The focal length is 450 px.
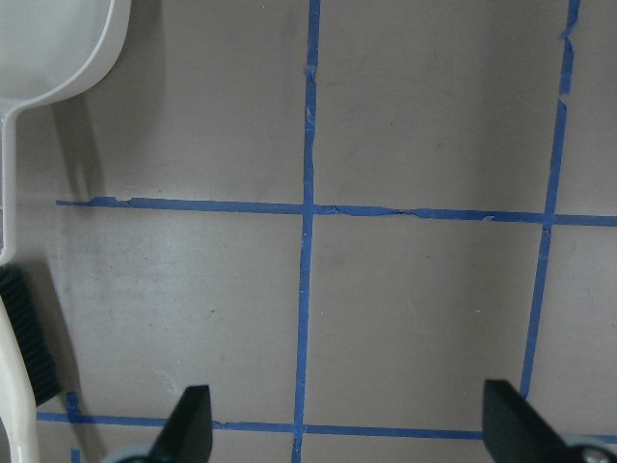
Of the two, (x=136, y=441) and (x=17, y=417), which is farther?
(x=136, y=441)

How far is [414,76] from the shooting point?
1.376 feet

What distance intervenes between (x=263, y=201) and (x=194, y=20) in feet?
0.58

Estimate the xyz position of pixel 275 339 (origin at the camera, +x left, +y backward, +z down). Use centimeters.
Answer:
(3.7, -46.8, 11.2)

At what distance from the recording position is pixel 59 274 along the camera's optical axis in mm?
459

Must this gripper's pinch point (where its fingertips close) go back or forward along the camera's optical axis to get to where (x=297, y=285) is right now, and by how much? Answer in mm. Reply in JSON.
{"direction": "forward", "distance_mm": 298}

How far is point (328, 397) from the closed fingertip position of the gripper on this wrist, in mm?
341

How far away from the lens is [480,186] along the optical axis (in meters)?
0.44

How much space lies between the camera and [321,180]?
0.44 m

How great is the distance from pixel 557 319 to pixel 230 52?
0.42m

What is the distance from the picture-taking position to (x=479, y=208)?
44.1 cm

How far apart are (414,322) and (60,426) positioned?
1.317ft

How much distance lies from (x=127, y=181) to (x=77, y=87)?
3.73 inches

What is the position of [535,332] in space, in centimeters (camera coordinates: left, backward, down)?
(-23.3, -46.3, 10.4)

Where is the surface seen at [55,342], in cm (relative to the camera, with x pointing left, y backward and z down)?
(27.0, -47.3, 11.8)

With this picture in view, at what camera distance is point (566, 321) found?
461 mm

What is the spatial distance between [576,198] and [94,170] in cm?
47.2

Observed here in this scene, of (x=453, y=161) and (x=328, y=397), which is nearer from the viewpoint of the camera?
(x=453, y=161)

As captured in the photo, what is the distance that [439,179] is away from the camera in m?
0.44

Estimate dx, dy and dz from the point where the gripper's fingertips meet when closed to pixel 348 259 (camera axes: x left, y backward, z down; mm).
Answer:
(-27, -292, -29)

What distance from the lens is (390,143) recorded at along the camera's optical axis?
431 millimetres

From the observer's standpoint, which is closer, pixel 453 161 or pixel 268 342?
pixel 453 161

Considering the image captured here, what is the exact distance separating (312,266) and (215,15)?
25.4cm

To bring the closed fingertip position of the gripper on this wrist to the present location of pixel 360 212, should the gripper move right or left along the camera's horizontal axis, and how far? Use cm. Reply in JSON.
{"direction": "right", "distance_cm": 3.7}

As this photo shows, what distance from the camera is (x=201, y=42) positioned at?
41.7cm
